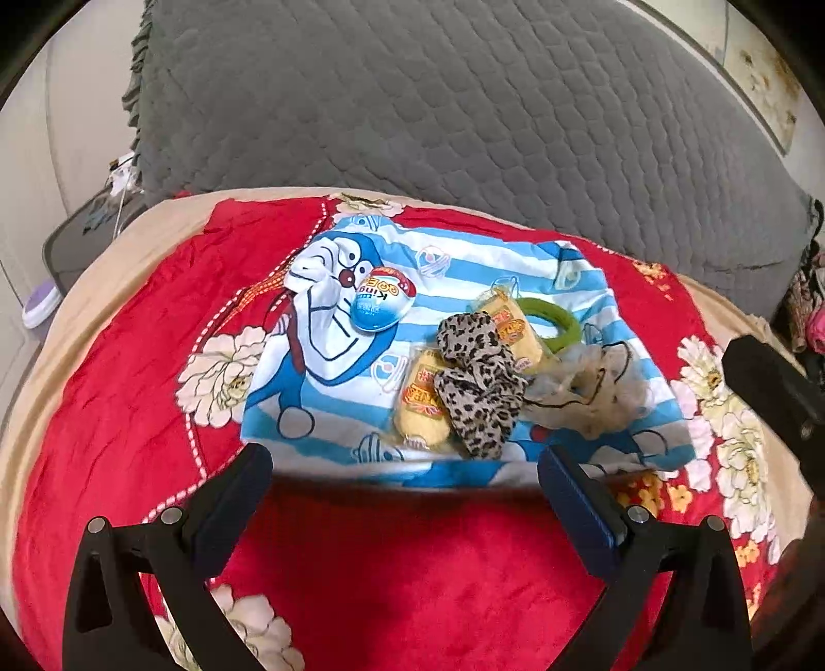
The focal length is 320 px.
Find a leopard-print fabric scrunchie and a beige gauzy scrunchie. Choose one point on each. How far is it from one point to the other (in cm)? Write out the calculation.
Leopard-print fabric scrunchie: pixel (480, 382), depth ≈ 19.7 cm
Beige gauzy scrunchie: pixel (593, 393), depth ≈ 20.8 cm
Offset in the image plane ≈ 9.4 cm
Depth offset = 20.8 - 19.7 = 1.1 cm
Straight-line distance = √(offset in the image plane² + depth offset²) = √(9.4² + 1.1²) = 9.5 cm
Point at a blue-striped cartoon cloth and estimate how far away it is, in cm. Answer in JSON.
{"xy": [454, 258], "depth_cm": 31.5}
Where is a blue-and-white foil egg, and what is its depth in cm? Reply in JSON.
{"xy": [382, 305], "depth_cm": 25.8}
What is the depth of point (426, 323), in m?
0.300
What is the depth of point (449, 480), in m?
0.180
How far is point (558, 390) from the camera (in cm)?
23.0
